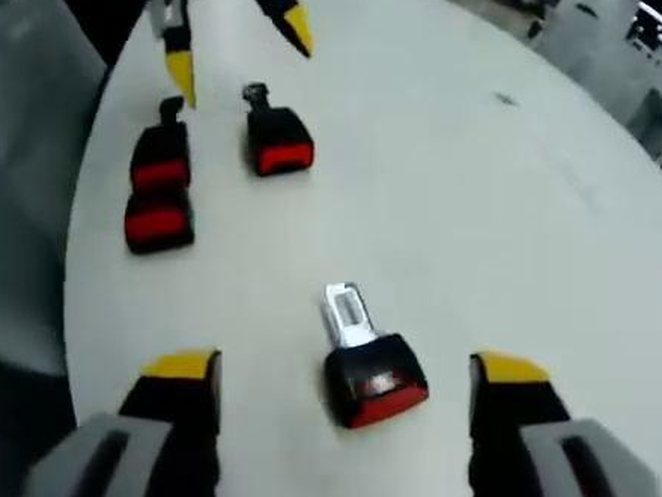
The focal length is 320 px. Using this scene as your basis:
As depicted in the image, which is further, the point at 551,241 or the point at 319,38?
the point at 319,38

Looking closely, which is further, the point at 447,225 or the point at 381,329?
the point at 447,225

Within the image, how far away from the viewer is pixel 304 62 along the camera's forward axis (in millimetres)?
396

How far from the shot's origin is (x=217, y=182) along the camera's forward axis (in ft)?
0.824

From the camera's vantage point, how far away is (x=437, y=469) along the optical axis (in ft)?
0.503

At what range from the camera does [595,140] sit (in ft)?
1.475

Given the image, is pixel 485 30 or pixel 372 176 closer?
pixel 372 176

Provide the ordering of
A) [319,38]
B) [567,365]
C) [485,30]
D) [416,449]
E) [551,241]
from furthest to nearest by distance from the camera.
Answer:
[485,30]
[319,38]
[551,241]
[567,365]
[416,449]

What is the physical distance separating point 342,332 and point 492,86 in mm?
521

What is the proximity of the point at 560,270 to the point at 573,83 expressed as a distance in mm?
865

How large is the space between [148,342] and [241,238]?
0.328 feet

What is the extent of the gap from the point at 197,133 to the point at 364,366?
0.859ft

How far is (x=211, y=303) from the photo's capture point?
0.642 ft

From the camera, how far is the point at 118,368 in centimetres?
15.9

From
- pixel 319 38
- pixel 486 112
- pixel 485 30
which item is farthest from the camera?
pixel 485 30

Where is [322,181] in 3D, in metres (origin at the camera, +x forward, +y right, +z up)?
(0.268, -0.007, 0.057)

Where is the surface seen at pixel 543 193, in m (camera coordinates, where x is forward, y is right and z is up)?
(0.312, 0.251, 0.059)

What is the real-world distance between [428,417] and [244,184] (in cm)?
22.2

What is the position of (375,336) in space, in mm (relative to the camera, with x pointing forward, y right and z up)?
(182, 26, -52)

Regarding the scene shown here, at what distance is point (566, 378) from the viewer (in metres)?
0.191

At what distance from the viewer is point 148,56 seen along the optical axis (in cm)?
37.7

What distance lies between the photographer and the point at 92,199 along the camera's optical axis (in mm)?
222

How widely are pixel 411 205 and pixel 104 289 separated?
0.254m
